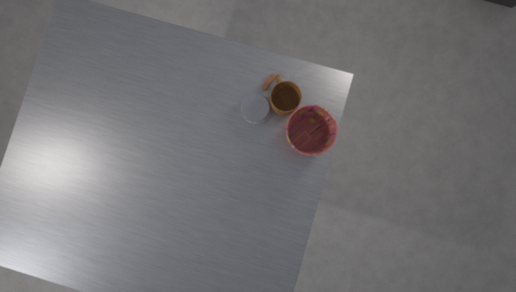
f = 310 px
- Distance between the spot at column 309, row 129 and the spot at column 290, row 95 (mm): 114
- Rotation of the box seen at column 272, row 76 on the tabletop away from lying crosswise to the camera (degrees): 52
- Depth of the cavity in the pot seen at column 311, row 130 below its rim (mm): 109
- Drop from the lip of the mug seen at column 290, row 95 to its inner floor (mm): 83
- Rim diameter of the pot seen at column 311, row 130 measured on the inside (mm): 125
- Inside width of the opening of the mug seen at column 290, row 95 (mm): 81
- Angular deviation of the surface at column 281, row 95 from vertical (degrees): 89
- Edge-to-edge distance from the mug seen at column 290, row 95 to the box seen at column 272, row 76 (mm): 12
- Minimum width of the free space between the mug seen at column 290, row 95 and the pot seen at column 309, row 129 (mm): 6
